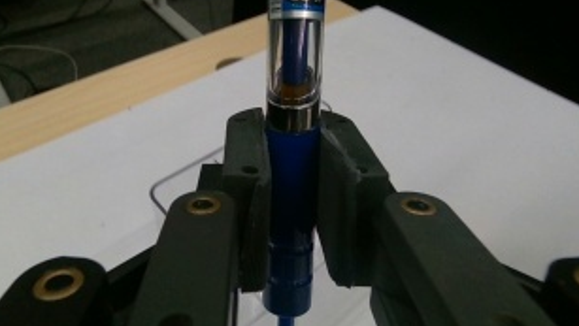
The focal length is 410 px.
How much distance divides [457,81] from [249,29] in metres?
0.27

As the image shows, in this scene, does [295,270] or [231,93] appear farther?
[231,93]

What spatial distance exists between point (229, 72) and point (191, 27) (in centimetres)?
133.5

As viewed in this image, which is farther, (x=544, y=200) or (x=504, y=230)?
(x=544, y=200)

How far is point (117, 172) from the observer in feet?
1.11

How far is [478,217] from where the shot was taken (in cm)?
35.1

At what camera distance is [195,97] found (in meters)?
0.41

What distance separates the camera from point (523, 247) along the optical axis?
337 millimetres

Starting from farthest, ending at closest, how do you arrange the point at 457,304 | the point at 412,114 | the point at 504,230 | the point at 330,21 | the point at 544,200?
the point at 330,21 > the point at 412,114 > the point at 544,200 > the point at 504,230 > the point at 457,304

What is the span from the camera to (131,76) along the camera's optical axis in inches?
17.82

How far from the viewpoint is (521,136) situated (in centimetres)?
42.8

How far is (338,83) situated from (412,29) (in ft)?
0.57

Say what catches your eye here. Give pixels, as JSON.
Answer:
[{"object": "blue pen", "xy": [293, 149]}]

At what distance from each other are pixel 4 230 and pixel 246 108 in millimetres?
232

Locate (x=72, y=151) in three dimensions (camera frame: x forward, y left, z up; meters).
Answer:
(0.345, 0.191, 0.010)

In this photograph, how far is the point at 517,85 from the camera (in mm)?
489

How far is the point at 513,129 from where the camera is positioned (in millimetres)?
434

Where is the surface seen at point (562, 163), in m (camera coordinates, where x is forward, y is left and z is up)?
(0.408, -0.259, 0.001)
